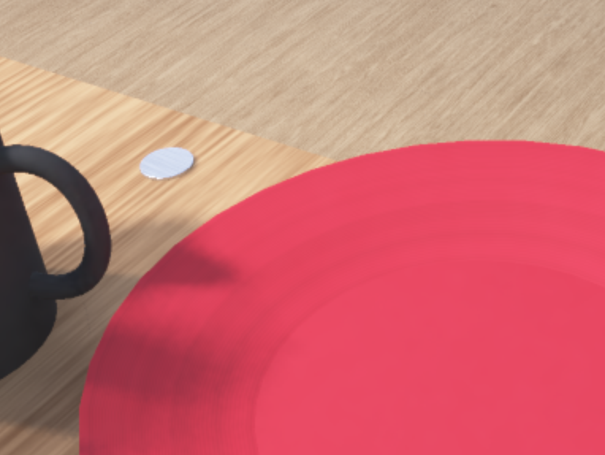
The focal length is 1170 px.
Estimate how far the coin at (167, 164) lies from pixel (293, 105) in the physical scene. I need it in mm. Approx. 1235 mm
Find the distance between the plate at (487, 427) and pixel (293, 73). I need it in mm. Approx. 1499 mm
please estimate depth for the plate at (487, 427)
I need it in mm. Approx. 397 mm
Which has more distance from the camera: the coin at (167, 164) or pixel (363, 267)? The coin at (167, 164)
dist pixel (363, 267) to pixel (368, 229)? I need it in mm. Approx. 19 mm
